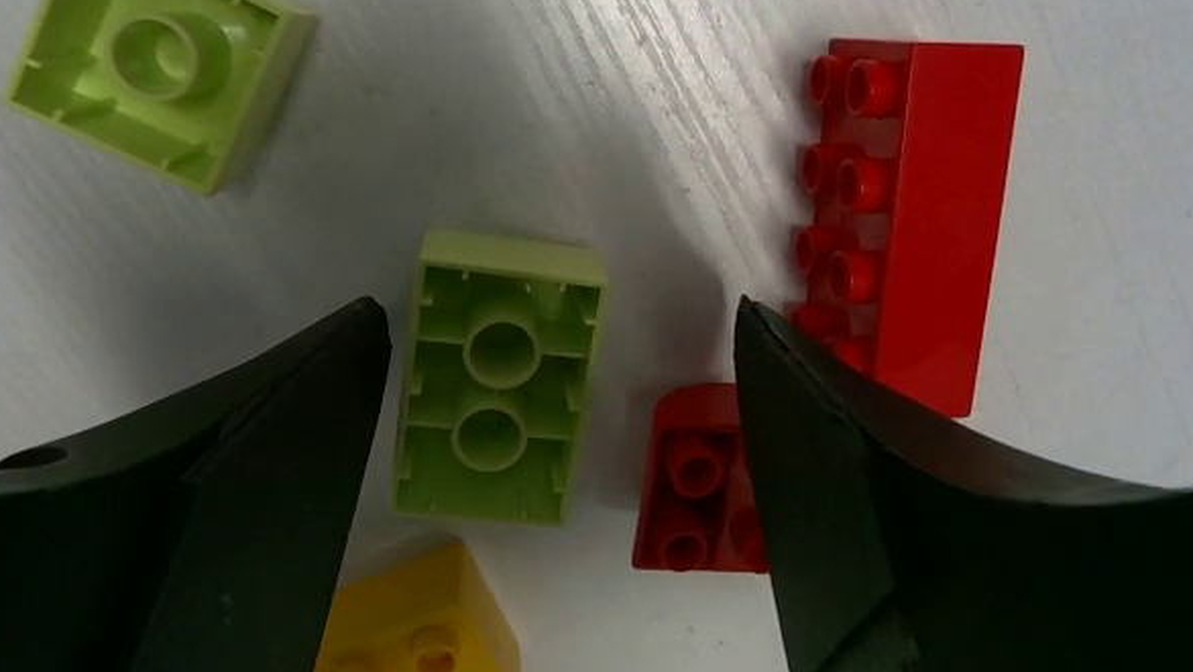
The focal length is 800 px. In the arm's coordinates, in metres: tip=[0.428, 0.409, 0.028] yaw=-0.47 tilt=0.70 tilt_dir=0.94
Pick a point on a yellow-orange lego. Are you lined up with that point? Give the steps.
Yellow-orange lego: at (424, 650)
Spot straight below the gripper: (559, 318)
Gap right in the image ≈ -0.026 m
Gap up in the image ≈ -0.061 m
Image right, in the arm's axes = (cos(yaw), sin(yaw)) = (cos(-0.47), sin(-0.47)) = (0.892, -0.453)
Image up, in the arm's axes = (-sin(yaw), cos(yaw)) = (0.453, 0.892)
Move = gap right × image right + gap up × image up = -0.026 × (0.892, -0.453) + (-0.061) × (0.453, 0.892) = (-0.051, -0.043) m
New position = tip + move = (0.428, 0.409) + (-0.051, -0.043) = (0.377, 0.366) m
Length of the move = √((-0.051)² + (-0.043)²) = 0.067 m
Lined up (within 0.02 m)? 0.067 ≥ 0.02, so no
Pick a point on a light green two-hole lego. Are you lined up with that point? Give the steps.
Light green two-hole lego: at (495, 375)
Spot straight below the gripper: (559, 318)
Gap right in the image ≈ -0.012 m
Gap up in the image ≈ -0.006 m
Image right, in the arm's axes = (cos(yaw), sin(yaw)) = (cos(-0.47), sin(-0.47)) = (0.892, -0.453)
Image up, in the arm's axes = (-sin(yaw), cos(yaw)) = (0.453, 0.892)
Move = gap right × image right + gap up × image up = -0.012 × (0.892, -0.453) + (-0.006) × (0.453, 0.892) = (-0.013, 0.000) m
New position = tip + move = (0.428, 0.409) + (-0.013, 0.000) = (0.415, 0.409) m
Length of the move = √((-0.013)² + 0.000²) = 0.013 m
Lined up (within 0.02 m)? 0.013 < 0.02, so yes
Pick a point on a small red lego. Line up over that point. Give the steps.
Small red lego: at (691, 477)
Spot straight below the gripper: (559, 318)
Gap right in the image ≈ 0.023 m
Gap up in the image ≈ -0.028 m
Image right, in the arm's axes = (cos(yaw), sin(yaw)) = (cos(-0.47), sin(-0.47)) = (0.892, -0.453)
Image up, in the arm's axes = (-sin(yaw), cos(yaw)) = (0.453, 0.892)
Move = gap right × image right + gap up × image up = 0.023 × (0.892, -0.453) + (-0.028) × (0.453, 0.892) = (0.008, -0.035) m
New position = tip + move = (0.428, 0.409) + (0.008, -0.035) = (0.436, 0.374) m
Length of the move = √(0.008² + (-0.035)²) = 0.036 m
Lined up already (within 0.02 m)? 0.036 ≥ 0.02, so no
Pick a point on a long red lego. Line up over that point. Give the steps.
Long red lego: at (923, 218)
Spot straight below the gripper: (559, 318)
Gap right in the image ≈ 0.056 m
Gap up in the image ≈ 0.023 m
Image right, in the arm's axes = (cos(yaw), sin(yaw)) = (cos(-0.47), sin(-0.47)) = (0.892, -0.453)
Image up, in the arm's axes = (-sin(yaw), cos(yaw)) = (0.453, 0.892)
Move = gap right × image right + gap up × image up = 0.056 × (0.892, -0.453) + 0.023 × (0.453, 0.892) = (0.060, -0.005) m
New position = tip + move = (0.428, 0.409) + (0.060, -0.005) = (0.488, 0.404) m
Length of the move = √(0.060² + (-0.005)²) = 0.060 m
Lined up already (within 0.02 m)? 0.060 ≥ 0.02, so no
